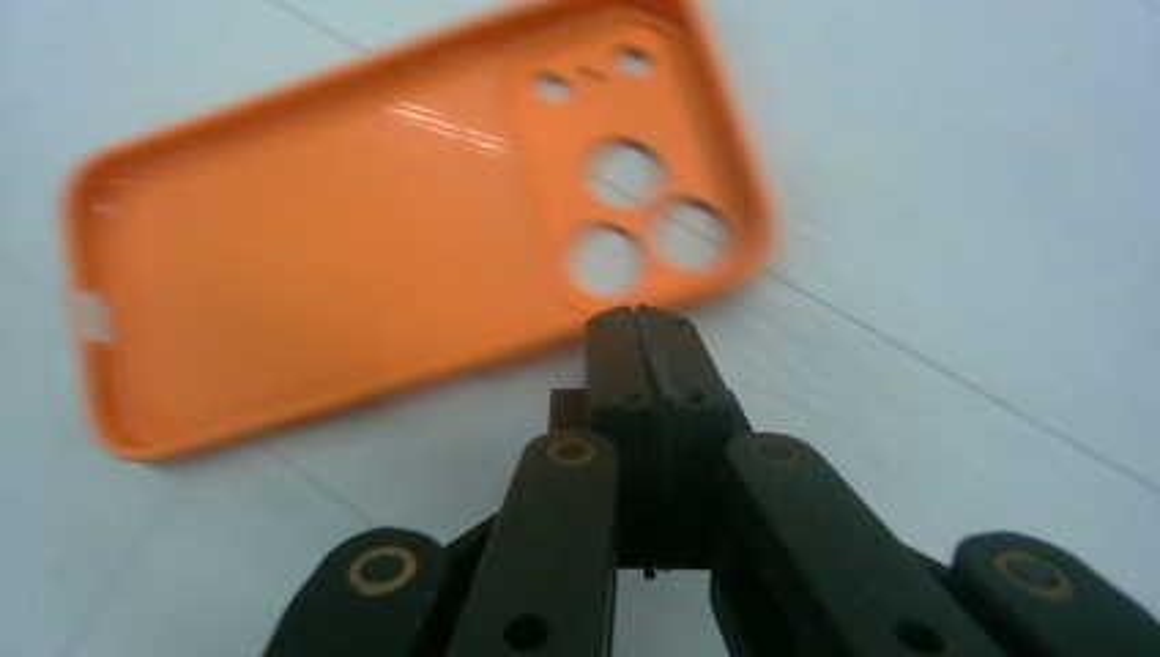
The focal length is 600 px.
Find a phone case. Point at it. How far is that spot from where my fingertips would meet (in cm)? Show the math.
Where the fingertips would meet: at (625, 373), depth ~ 11.2 cm
Phone case: at (332, 239), depth ~ 13.9 cm
Forward = object depth - fingertip depth = 13.9 - 11.2 = 2.7 cm
Right of the fingertips ~ -6.7 cm
Down from the fingertips ~ -2.9 cm
Straight-line distance = sqrt(forward**2 + right**2 + down**2) = sqrt(2.7**2 + (-6.7)**2 + (-2.9)**2) = 7.8 cm
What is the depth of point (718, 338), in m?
0.128
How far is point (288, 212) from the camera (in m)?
0.141
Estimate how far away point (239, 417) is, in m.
0.136
